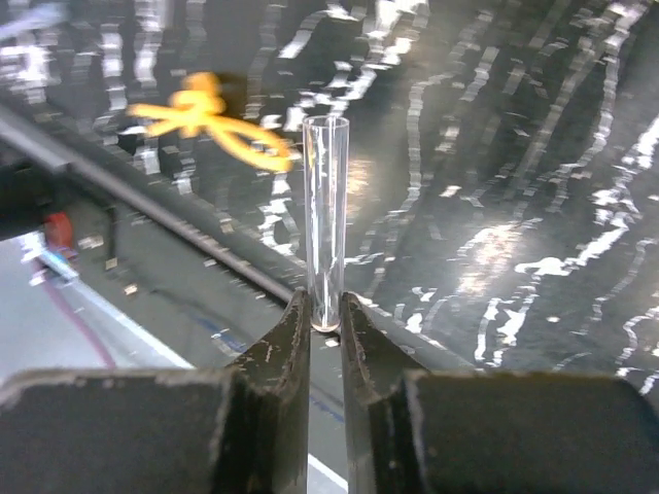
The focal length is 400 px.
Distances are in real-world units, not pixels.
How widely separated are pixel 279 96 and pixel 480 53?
113 millimetres

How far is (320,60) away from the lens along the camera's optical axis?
0.719ft

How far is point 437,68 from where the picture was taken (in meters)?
0.194

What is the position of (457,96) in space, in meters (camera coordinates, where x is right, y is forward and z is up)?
(0.060, 0.195, 0.075)

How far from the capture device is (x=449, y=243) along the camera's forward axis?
22.3 centimetres

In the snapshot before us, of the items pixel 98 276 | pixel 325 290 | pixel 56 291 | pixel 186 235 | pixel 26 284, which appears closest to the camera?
pixel 325 290

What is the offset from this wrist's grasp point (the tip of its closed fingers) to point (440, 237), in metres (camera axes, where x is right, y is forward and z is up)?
(0.061, 0.075, 0.027)

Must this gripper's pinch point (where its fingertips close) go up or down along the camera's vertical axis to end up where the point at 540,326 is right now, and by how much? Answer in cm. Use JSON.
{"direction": "down", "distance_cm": 2.1}

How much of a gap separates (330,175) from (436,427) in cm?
9.4

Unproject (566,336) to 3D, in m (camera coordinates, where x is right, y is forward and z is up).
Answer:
(0.123, 0.211, -0.045)

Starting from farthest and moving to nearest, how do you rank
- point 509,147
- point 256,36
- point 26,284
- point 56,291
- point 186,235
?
point 26,284, point 56,291, point 186,235, point 256,36, point 509,147

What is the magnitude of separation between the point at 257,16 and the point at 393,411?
0.794ft

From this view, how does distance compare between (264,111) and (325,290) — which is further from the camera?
(264,111)

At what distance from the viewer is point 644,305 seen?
19.0 cm

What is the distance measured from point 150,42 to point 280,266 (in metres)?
0.174

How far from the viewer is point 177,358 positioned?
0.379 m

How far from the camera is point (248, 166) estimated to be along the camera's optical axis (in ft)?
0.876

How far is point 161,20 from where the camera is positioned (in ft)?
0.844

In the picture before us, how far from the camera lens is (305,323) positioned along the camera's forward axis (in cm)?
11.2

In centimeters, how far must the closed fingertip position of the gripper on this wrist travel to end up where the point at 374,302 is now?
11.5

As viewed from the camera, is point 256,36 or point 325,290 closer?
point 325,290

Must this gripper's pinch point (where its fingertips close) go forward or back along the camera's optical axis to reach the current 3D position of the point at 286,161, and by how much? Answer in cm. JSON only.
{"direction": "forward", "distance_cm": 8.2}

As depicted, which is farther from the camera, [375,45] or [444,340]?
[444,340]

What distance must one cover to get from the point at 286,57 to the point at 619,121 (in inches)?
6.63

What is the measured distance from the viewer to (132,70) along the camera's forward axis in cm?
28.4

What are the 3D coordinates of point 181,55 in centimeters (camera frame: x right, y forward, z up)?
(-9.9, 26.0, 12.8)

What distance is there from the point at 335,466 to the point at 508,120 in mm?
288
